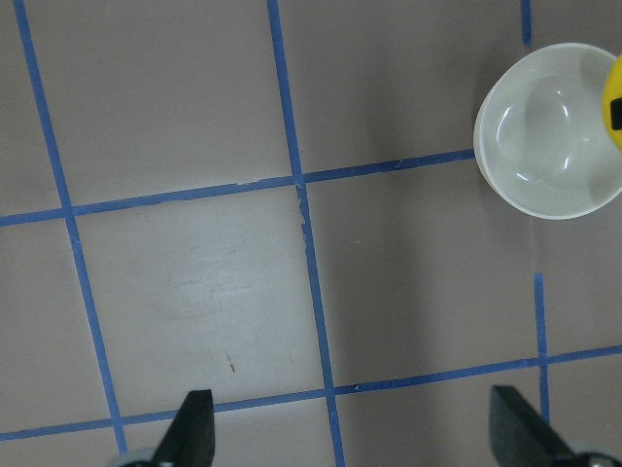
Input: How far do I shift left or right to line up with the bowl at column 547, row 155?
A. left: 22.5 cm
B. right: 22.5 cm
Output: B
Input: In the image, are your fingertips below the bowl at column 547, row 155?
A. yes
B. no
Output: A
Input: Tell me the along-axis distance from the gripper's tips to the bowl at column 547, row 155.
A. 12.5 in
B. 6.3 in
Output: A
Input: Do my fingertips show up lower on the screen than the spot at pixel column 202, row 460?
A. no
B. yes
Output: A
